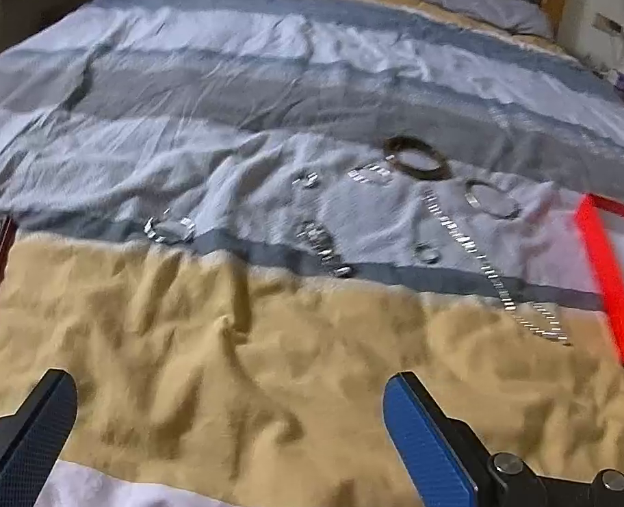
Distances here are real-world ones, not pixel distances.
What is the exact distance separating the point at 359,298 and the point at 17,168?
35.1cm

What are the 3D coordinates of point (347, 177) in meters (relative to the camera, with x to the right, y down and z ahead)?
(0.036, -0.074, 0.412)

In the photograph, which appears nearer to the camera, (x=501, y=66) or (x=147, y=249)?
(x=147, y=249)

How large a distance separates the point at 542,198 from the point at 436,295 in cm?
24.7

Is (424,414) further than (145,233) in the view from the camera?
No

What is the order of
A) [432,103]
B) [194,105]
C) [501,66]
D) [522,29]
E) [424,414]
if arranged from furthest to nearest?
1. [522,29]
2. [501,66]
3. [432,103]
4. [194,105]
5. [424,414]

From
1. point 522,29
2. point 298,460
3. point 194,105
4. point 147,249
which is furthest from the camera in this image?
point 522,29

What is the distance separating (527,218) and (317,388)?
316mm

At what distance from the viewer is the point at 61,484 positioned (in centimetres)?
17.1

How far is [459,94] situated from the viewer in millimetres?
655

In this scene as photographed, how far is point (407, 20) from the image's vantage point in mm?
1037

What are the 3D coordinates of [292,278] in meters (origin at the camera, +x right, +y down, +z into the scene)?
(-0.014, 0.018, 0.310)

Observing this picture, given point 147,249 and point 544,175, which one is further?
point 544,175

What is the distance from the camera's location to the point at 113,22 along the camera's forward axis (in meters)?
0.744

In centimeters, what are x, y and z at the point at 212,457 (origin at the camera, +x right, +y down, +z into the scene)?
(-5.2, 11.4, 21.1)

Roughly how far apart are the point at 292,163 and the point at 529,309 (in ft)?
0.859

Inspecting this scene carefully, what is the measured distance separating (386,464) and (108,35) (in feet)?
2.694

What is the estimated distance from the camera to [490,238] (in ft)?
1.248

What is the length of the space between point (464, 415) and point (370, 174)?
25.7 centimetres

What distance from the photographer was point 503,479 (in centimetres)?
7.0

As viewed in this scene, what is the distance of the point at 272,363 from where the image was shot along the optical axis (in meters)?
0.253

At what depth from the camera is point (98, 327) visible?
0.247 m

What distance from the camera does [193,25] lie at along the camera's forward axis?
756 mm
